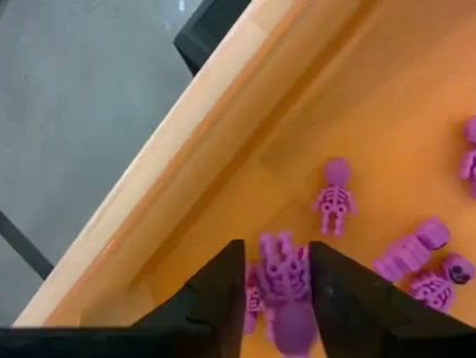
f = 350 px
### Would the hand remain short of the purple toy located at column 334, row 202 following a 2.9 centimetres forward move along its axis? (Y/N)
Y

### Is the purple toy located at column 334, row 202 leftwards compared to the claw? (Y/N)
N

